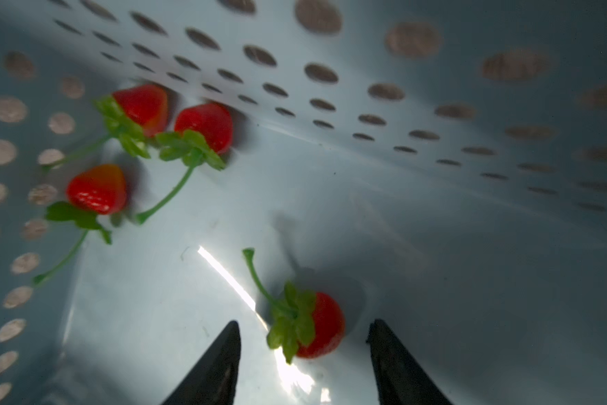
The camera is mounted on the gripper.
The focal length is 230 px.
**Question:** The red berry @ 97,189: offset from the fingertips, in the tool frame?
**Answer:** 9.5 cm left; 4.7 cm up; 3.2 cm forward

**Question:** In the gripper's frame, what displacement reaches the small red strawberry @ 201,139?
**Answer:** 4.2 cm left; 6.9 cm up; 2.7 cm forward

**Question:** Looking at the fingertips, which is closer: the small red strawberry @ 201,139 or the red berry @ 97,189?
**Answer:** small red strawberry

